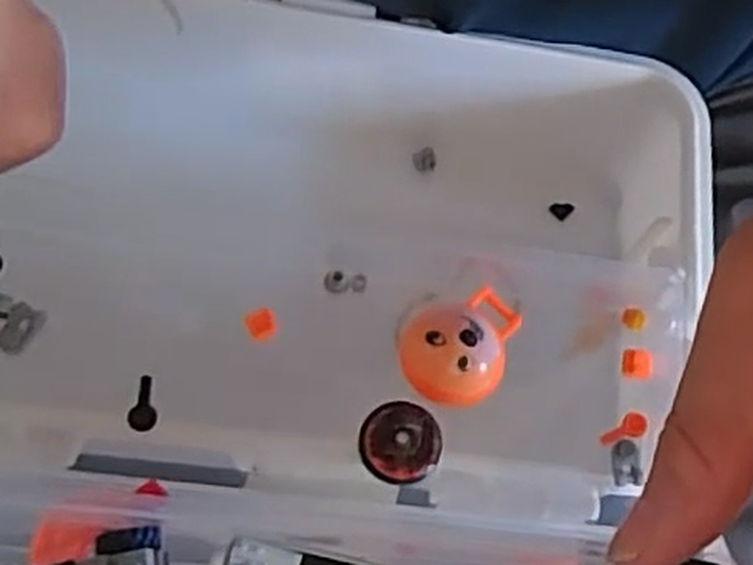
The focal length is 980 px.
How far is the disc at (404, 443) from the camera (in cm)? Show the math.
Opposite edges: (400, 400), (400, 486)
Real span ≈ 2.4 cm
Span in the image = 486 − 400 = 86 px
Depth = focal length × real span ÷ span in the image = 980 × 2.4 ÷ 86 = 27.3 cm
